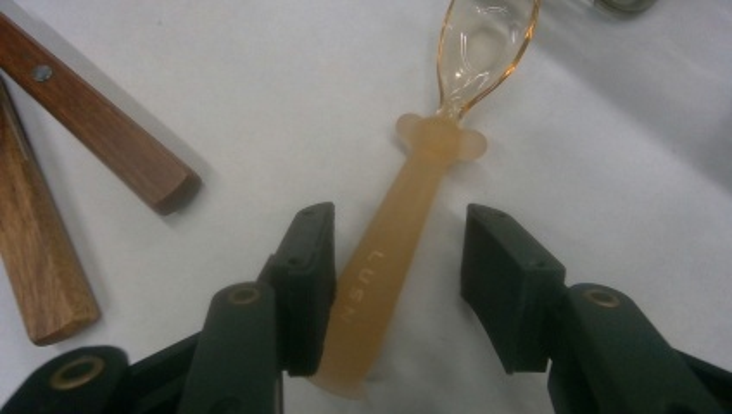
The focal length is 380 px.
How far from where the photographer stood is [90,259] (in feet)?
0.39

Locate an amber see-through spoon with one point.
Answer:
(392, 250)

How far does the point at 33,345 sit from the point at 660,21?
222mm

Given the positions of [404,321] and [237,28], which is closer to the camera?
[404,321]

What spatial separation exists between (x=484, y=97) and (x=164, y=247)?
0.11 meters

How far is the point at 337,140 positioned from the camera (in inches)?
4.75

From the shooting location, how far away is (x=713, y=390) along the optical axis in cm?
5.4

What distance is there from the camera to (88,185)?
125mm

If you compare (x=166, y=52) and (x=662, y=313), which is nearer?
(x=662, y=313)

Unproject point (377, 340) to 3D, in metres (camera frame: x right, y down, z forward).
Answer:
(0.003, 0.033, 0.093)

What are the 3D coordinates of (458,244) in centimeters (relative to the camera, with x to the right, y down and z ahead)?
(2.8, 1.1, 11.2)

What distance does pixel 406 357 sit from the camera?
0.351ft

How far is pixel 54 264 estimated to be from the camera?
11.0cm

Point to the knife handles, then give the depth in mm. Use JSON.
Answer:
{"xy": [94, 130], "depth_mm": 116}

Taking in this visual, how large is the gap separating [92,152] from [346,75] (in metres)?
0.08

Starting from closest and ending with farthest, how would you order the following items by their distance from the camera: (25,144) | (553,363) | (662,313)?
(553,363) < (662,313) < (25,144)

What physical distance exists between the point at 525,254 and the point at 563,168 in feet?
0.18

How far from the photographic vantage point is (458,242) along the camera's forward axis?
0.367 ft

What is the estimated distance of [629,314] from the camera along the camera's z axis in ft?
0.20
